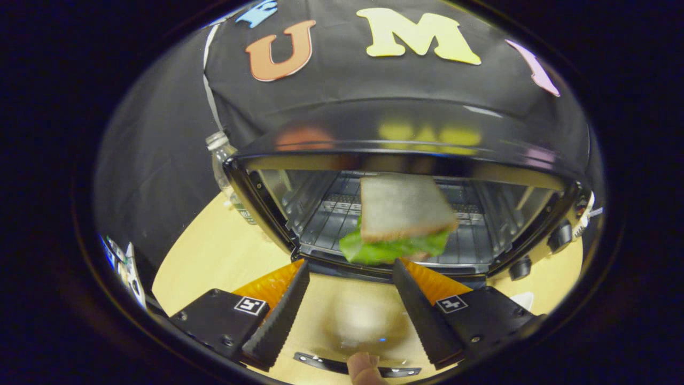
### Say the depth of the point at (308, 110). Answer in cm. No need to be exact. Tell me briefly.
Maybe 51 centimeters.

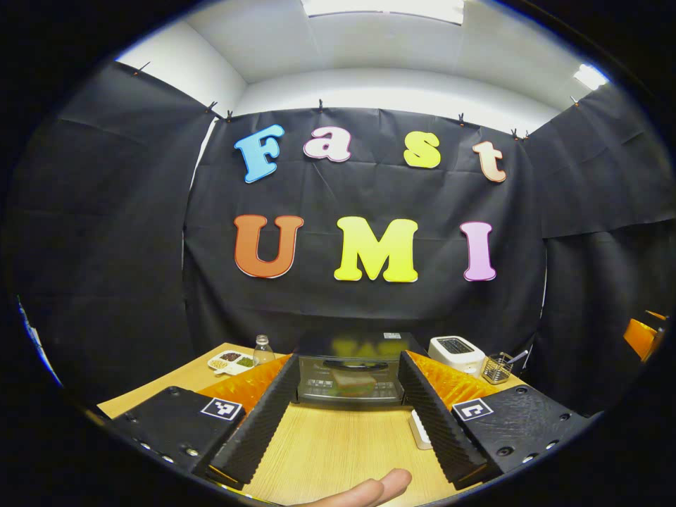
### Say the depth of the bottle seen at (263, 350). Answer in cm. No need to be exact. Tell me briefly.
Maybe 47 centimeters.

